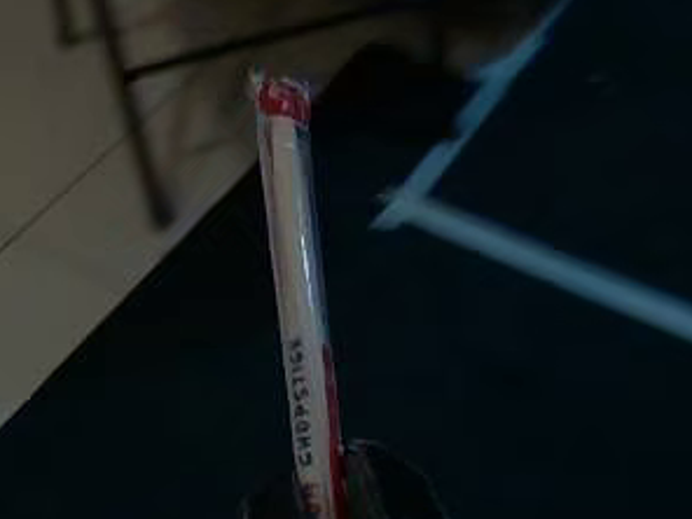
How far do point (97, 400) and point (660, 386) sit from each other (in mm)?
548

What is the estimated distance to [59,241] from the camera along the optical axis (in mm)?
1078

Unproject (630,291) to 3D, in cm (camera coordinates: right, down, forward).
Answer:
(29.4, 3.5, 102.9)

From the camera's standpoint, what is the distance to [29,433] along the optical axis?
0.89 meters

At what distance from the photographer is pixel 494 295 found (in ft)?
3.33

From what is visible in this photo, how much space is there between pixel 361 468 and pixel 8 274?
3.361 feet

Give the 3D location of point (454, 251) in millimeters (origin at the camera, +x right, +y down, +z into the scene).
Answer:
(116, -8, 1061)

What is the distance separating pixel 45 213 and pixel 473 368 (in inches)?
20.90

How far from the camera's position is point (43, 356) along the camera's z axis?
37.93 inches

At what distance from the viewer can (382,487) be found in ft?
0.28

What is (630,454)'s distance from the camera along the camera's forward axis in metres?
0.89

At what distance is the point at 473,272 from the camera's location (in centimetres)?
103.9

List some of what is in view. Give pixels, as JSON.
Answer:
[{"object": "wrapped straw", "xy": [300, 302]}]

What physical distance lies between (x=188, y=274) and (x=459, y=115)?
416mm

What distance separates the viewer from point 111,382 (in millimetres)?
934

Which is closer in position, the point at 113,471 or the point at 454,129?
the point at 113,471
